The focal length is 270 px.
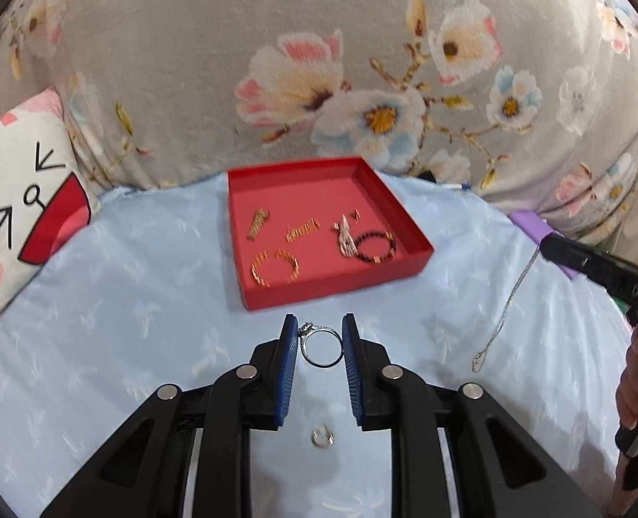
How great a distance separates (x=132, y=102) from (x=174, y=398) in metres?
0.49

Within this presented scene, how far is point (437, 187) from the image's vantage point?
520 millimetres

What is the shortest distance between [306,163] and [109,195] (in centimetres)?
42.3

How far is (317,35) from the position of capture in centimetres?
29.9

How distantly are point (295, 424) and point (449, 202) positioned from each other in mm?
472

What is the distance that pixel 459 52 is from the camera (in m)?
0.31

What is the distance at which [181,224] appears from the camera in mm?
373

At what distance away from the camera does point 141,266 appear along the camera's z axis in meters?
0.31

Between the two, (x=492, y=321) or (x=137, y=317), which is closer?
(x=137, y=317)

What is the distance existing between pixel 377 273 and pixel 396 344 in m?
0.09

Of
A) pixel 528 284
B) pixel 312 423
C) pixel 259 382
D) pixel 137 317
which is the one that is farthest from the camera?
pixel 528 284

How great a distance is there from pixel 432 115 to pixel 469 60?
14.5 cm

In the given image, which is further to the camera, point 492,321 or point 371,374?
point 492,321

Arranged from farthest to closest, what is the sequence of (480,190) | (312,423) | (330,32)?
(480,190) → (330,32) → (312,423)

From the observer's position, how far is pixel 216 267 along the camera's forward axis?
33.4 centimetres

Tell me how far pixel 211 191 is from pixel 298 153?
0.18 m

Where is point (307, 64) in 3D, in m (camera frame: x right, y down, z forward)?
(-0.019, -0.308, 0.340)

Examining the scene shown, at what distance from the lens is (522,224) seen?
53.6cm

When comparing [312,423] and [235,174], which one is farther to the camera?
[235,174]

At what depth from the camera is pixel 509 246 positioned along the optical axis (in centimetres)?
44.9

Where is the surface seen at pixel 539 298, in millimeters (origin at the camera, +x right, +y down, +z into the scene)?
(396, 73, 352)

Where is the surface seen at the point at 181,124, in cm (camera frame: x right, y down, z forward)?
(-24.4, -23.7, 38.1)

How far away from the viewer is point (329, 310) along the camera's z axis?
308 mm
